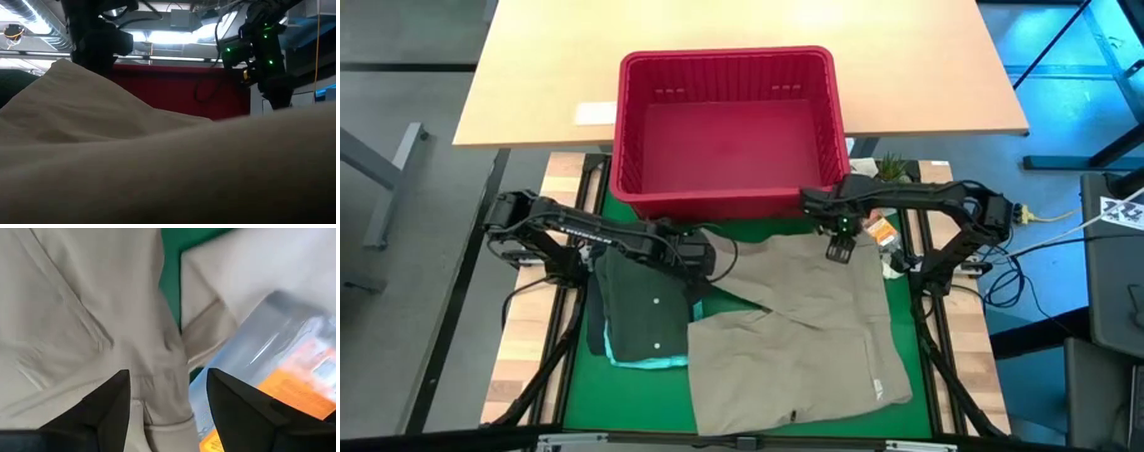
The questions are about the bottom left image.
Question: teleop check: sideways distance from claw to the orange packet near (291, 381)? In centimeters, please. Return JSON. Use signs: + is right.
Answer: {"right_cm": 8.3}

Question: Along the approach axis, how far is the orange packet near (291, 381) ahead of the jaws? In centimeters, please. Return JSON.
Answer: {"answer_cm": 3.6}

